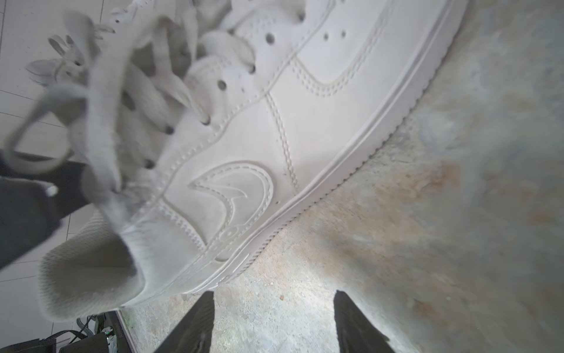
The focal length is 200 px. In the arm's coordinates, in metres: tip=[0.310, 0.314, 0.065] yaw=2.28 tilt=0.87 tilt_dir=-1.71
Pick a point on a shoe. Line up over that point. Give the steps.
Shoe: pixel (233, 142)
Going straight down, the gripper lands at: (319, 277)
Gap right in the image ~ -0.004 m
Gap up in the image ~ 0.067 m
Image right, in the arm's axes = (cos(yaw), sin(yaw)) = (cos(2.28), sin(2.28)) = (-0.651, 0.759)
Image up, in the arm's axes = (-sin(yaw), cos(yaw)) = (-0.759, -0.651)
Move = gap right * image right + gap up * image up = -0.004 * (-0.651, 0.759) + 0.067 * (-0.759, -0.651) = (-0.048, -0.047) m
Target = tip + move = (0.310, 0.314) + (-0.048, -0.047) = (0.262, 0.267) m
Length of the move = sqrt((-0.048)**2 + (-0.047)**2) = 0.067 m
Already lined up (within 0.02 m)? 0.067 >= 0.02, so no
